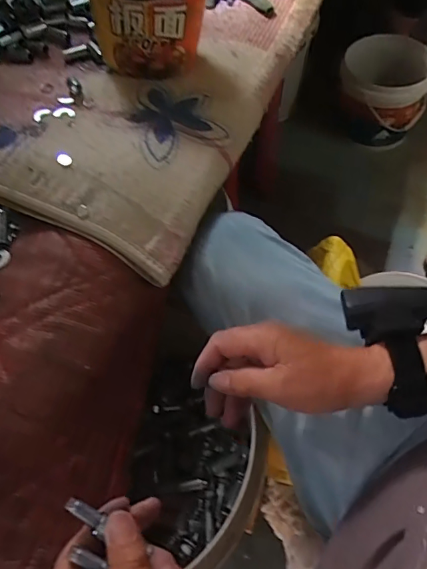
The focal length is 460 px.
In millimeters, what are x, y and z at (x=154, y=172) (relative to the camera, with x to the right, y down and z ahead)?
(-55, -105, 431)

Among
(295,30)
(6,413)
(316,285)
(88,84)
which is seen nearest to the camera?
(6,413)

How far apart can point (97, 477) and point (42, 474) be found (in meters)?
0.042

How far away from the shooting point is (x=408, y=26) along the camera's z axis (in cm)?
114.0

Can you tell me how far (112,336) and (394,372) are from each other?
0.223 meters

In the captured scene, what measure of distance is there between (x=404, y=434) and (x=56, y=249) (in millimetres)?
323

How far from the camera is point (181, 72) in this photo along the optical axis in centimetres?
51.5

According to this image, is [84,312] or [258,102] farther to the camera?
[258,102]

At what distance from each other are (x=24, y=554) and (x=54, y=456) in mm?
61

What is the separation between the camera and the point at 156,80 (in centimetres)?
51.2

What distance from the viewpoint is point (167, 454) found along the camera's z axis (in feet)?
1.683

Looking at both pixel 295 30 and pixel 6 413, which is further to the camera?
pixel 295 30

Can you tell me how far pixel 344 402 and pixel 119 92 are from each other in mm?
400

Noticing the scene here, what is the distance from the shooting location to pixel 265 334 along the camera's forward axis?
13.30 inches

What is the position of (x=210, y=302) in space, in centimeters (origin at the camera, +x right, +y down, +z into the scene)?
(-0.3, 1.7, 42.9)

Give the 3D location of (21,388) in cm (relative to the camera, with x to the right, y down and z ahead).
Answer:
(-14.0, 7.6, 34.1)

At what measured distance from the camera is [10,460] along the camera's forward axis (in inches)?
12.83

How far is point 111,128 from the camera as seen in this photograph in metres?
0.463

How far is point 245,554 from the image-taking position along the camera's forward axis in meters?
0.706

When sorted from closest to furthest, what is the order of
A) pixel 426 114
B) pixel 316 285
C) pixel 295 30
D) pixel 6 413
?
pixel 6 413 → pixel 316 285 → pixel 295 30 → pixel 426 114

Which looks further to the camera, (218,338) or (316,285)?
(316,285)

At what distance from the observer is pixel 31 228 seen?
0.418 meters

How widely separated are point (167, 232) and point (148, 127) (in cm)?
12.1
